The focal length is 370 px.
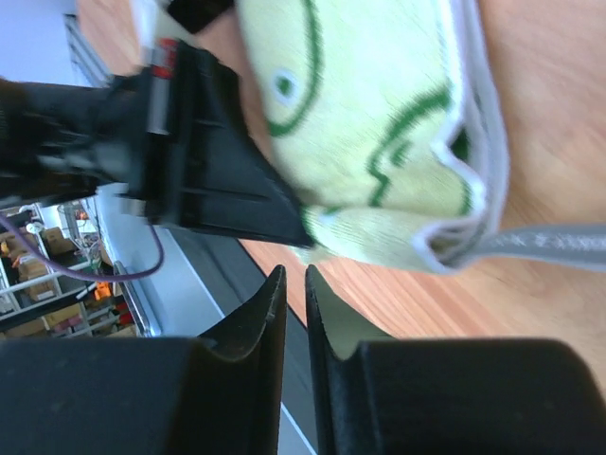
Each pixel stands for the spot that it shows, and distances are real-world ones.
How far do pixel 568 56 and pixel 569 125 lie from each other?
0.022 meters

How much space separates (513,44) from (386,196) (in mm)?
74

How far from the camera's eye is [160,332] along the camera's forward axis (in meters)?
0.710

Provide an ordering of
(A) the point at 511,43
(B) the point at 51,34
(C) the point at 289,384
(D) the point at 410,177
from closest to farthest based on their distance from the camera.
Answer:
(A) the point at 511,43, (D) the point at 410,177, (C) the point at 289,384, (B) the point at 51,34

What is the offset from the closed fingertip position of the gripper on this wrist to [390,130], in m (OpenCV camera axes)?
(0.040, -0.061, 0.007)

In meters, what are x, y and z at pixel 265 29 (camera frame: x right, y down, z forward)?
(-0.019, -0.109, 0.203)

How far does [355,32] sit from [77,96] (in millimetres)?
167

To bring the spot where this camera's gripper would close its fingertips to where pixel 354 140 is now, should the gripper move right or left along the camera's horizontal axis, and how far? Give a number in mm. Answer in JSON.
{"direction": "right", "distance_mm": 28}

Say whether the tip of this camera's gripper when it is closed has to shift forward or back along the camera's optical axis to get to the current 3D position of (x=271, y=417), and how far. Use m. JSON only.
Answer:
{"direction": "back", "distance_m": 0.074}

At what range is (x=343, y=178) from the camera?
0.190 meters

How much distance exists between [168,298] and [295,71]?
504 mm

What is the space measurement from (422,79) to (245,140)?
10.7cm

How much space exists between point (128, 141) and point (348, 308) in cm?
15.4

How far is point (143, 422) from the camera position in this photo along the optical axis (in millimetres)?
30

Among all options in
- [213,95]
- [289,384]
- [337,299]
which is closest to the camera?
[337,299]

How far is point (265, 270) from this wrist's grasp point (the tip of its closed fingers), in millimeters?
177

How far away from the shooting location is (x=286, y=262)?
0.292 meters

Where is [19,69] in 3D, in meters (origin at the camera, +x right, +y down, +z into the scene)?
(-0.458, -0.256, 0.594)

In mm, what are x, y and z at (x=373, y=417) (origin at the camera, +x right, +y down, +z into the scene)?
(7, 18, 34)

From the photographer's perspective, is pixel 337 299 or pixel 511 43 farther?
pixel 511 43

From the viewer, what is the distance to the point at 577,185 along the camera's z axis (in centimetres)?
12.6

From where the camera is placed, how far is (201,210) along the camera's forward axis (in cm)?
21.3

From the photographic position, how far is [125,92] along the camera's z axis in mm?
211

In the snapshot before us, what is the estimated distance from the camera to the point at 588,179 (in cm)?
12.3

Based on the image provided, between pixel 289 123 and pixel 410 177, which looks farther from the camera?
pixel 289 123

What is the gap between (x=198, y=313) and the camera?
49.5 cm

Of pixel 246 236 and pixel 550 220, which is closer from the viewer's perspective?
pixel 550 220
